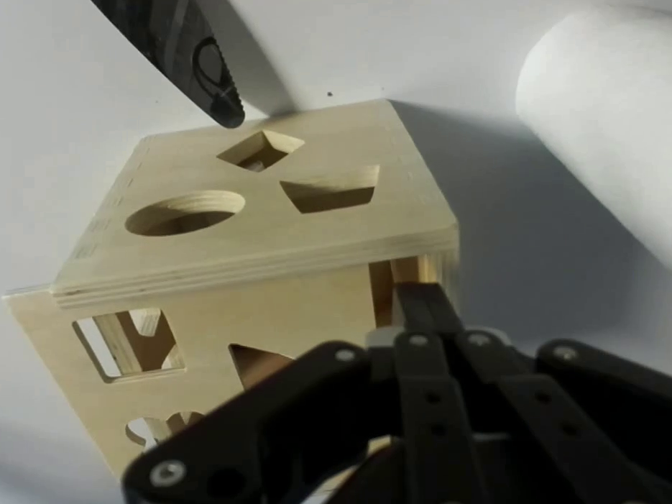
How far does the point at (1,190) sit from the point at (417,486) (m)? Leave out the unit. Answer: 0.315
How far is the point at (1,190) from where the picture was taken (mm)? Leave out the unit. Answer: 303
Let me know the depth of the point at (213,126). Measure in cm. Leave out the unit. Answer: 29.0
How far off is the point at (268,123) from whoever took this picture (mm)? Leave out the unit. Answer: 282
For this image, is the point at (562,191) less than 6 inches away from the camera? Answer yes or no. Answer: no
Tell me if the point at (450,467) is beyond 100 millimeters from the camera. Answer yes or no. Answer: no
